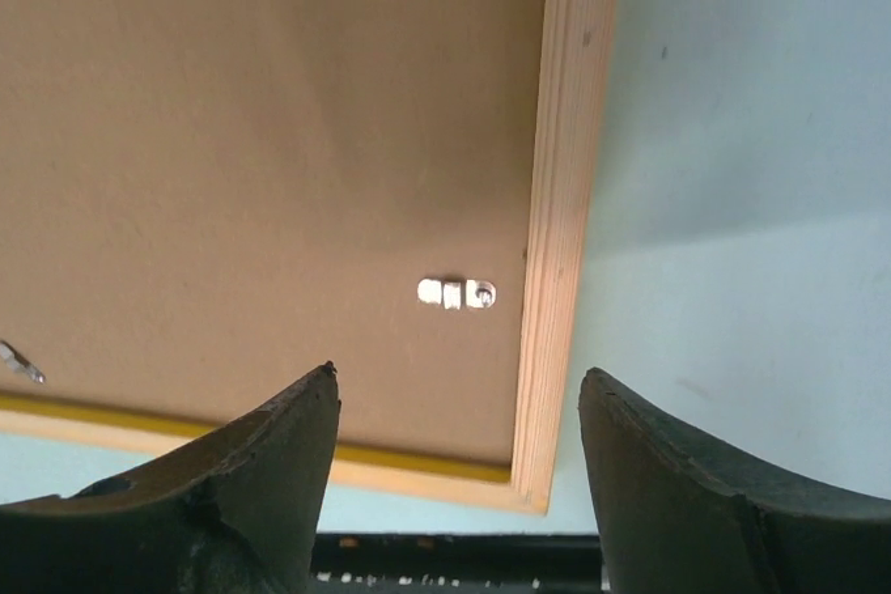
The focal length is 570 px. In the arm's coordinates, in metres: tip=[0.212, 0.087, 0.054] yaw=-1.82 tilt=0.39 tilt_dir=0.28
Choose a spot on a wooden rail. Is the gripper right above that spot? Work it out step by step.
Wooden rail: pixel (565, 196)
Where the gripper would land: (487, 291)
Gap right in the picture ≈ 0.022 m
Gap up in the picture ≈ 0.035 m
Picture right, in the arm's axes = (cos(yaw), sin(yaw)) = (cos(-1.82), sin(-1.82)) = (-0.247, -0.969)
Picture up, in the arm's axes = (-sin(yaw), cos(yaw)) = (0.969, -0.247)
Move = gap right · picture right + gap up · picture up = 0.022 · (-0.247, -0.969) + 0.035 · (0.969, -0.247) = (0.028, -0.030) m
New position = tip + move = (0.212, 0.087) + (0.028, -0.030) = (0.240, 0.057) m
Length of the move = √(0.028² + (-0.030)²) = 0.041 m
Lined up (within 0.02 m)? 0.041 ≥ 0.02, so no
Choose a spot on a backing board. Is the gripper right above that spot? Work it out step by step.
Backing board: pixel (232, 170)
Where the gripper would land: (487, 291)
Gap right in the picture ≈ -0.084 m
Gap up in the picture ≈ 0.037 m
Picture right, in the arm's axes = (cos(yaw), sin(yaw)) = (cos(-1.82), sin(-1.82)) = (-0.247, -0.969)
Picture up, in the arm's axes = (-sin(yaw), cos(yaw)) = (0.969, -0.247)
Move = gap right · picture right + gap up · picture up = -0.084 · (-0.247, -0.969) + 0.037 · (0.969, -0.247) = (0.057, 0.072) m
New position = tip + move = (0.212, 0.087) + (0.057, 0.072) = (0.269, 0.159) m
Length of the move = √(0.057² + 0.072²) = 0.092 m
Lined up (within 0.02 m)? 0.092 ≥ 0.02, so no
